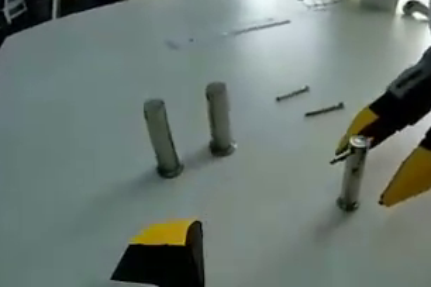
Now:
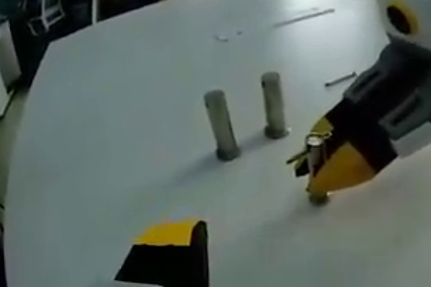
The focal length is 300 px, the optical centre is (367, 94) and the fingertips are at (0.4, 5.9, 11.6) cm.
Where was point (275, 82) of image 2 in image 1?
[221, 94]
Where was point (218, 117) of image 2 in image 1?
[157, 130]
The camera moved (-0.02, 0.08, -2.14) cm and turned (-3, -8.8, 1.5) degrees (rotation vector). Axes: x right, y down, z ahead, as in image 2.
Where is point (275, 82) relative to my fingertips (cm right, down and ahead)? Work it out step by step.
In image 1: (221, 94)
Lens distortion: too large to triangulate
Depth ≈ 26.3 cm
Right of the camera ≈ -8.4 cm
Down from the camera ≈ -1.1 cm
Offset = (right, down, depth) - fingertips = (-8.4, -1.1, 26.3) - (0.4, 5.9, 11.6) = (-8.8, -7.0, 14.7) cm
Would closing now pinch that exact spot? no
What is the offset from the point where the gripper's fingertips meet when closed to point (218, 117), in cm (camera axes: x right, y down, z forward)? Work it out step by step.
In image 1: (157, 130)
Lens distortion: too large to triangulate
Depth ≈ 23.5 cm
Right of the camera ≈ -12.9 cm
Down from the camera ≈ 2.0 cm
Offset = (right, down, depth) - fingertips = (-12.9, 2.0, 23.5) - (0.4, 5.9, 11.6) = (-13.3, -3.9, 11.9) cm
Would closing now pinch that exact spot? no
